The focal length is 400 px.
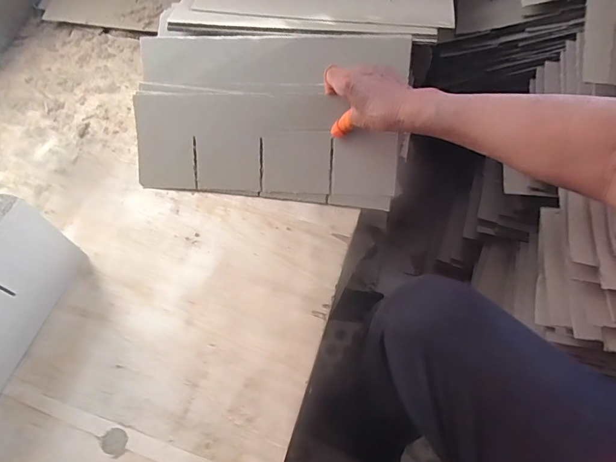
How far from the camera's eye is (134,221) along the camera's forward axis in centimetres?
56.4

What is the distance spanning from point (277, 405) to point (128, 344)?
19.5cm

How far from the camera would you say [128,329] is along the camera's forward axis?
48.4 cm

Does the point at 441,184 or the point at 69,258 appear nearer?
the point at 69,258

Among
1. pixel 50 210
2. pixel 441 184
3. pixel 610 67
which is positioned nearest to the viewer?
pixel 610 67

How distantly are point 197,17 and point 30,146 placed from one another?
13.70 inches

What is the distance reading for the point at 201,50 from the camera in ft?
1.794

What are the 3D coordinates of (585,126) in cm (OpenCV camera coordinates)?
(21.7, -8.2, 31.1)

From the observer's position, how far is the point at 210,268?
1.713ft

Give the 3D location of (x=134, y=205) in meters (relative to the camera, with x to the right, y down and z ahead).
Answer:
(-0.252, -0.036, 0.577)

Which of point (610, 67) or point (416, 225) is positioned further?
point (416, 225)

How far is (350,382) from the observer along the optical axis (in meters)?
0.685

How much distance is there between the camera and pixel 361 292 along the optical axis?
822 mm

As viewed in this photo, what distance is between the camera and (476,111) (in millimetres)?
380

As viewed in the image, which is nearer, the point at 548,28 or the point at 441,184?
the point at 548,28

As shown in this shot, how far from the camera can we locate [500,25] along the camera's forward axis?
2.001 ft

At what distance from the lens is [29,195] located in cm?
59.9

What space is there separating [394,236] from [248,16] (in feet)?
1.804

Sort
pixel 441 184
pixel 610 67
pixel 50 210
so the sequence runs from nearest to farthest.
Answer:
1. pixel 610 67
2. pixel 50 210
3. pixel 441 184

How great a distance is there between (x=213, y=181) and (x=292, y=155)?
12.1 centimetres

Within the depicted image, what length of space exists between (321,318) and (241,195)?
213 mm

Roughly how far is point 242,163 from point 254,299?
0.638 feet

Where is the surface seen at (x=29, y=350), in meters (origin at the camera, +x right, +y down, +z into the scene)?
(-0.335, 0.144, 0.479)
